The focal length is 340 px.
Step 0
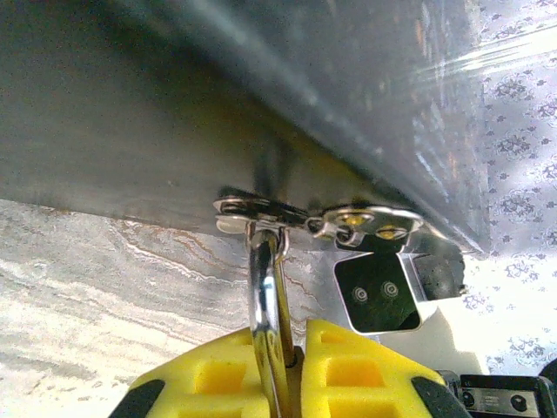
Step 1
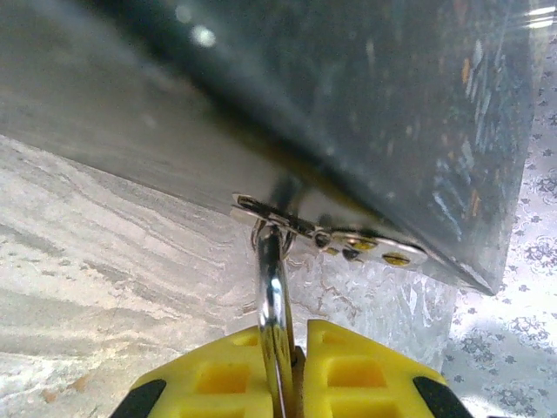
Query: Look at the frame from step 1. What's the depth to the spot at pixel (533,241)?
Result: 547 mm
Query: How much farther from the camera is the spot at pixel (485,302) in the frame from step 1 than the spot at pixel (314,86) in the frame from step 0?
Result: 524 mm
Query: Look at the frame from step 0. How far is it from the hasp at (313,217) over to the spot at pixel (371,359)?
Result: 32 mm
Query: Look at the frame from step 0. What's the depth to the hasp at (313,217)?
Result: 79 mm
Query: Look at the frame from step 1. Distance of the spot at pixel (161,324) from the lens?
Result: 116 mm
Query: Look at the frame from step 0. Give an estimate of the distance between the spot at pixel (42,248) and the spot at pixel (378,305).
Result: 147 mm
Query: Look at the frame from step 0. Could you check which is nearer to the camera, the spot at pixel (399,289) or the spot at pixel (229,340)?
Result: The spot at pixel (229,340)
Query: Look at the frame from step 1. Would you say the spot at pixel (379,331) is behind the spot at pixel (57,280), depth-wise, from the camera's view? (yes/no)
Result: Yes
